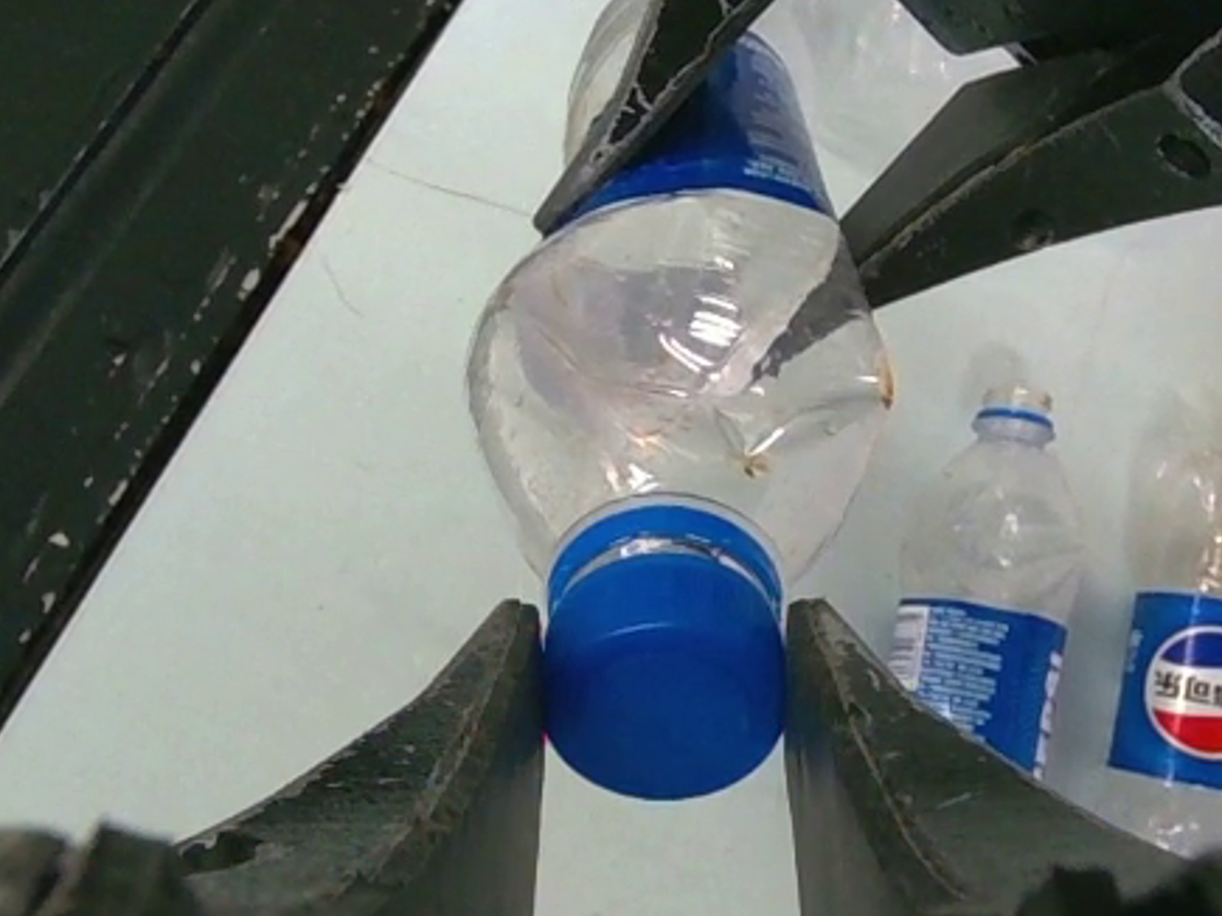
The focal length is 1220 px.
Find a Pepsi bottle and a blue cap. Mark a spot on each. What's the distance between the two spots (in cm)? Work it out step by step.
Pepsi bottle: pixel (1189, 647), depth ≈ 49.1 cm
Blue cap: pixel (667, 647), depth ≈ 13.3 cm
Difference in the image plane ≈ 21.8 cm
Depth difference = 49.1 − 13.3 = 35.8 cm
Total distance = √(difference in the image plane² + depth difference²) = √(21.8² + 35.8²) = 41.9 cm
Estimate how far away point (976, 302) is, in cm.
51.3
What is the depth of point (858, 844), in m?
0.088
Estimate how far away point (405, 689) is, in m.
0.386
